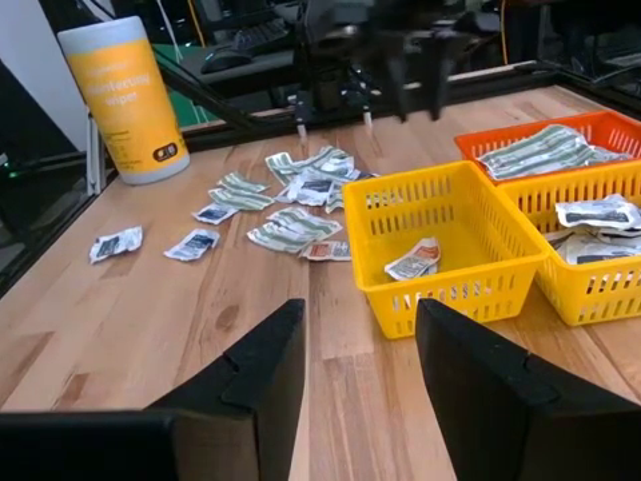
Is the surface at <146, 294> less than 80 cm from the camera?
Yes
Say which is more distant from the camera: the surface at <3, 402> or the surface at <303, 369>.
surface at <3, 402>
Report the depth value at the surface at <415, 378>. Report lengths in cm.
25.9
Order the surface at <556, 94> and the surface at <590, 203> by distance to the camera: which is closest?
surface at <590, 203>
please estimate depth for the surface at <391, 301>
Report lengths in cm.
26.6
